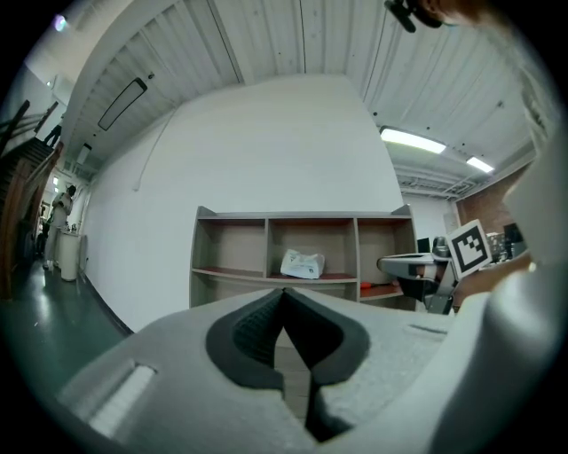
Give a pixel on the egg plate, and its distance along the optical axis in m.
Can't see any egg plate.
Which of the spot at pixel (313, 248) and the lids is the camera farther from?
Not visible.
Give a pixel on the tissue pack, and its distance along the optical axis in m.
(302, 263), 0.443 metres
